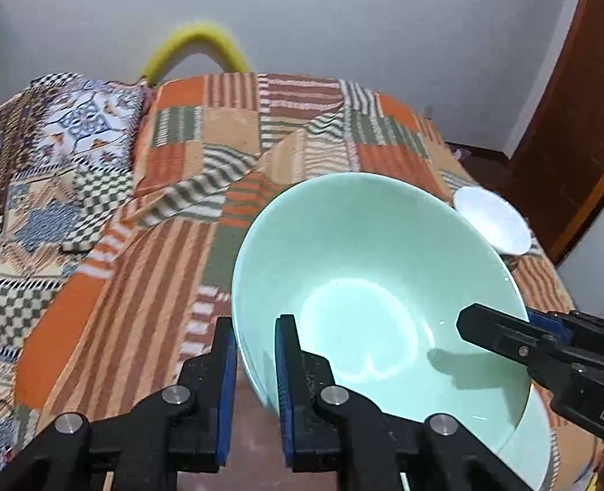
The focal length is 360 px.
the bed at (167, 222) observed depth (centimeters): 42.8
depth order the spot at pixel (549, 99) vs the spot at pixel (480, 155) - farther: spot at pixel (480, 155)
distance camera to the spot at pixel (237, 312) (centimeters): 11.3
d(the bed at (167, 222), the spot at pixel (2, 376)) (centimeters): 34.6
shallower of the spot at pixel (2, 376) and the spot at pixel (116, 90): spot at pixel (2, 376)
deeper of the spot at pixel (523, 177) and the spot at pixel (86, 99): spot at pixel (523, 177)
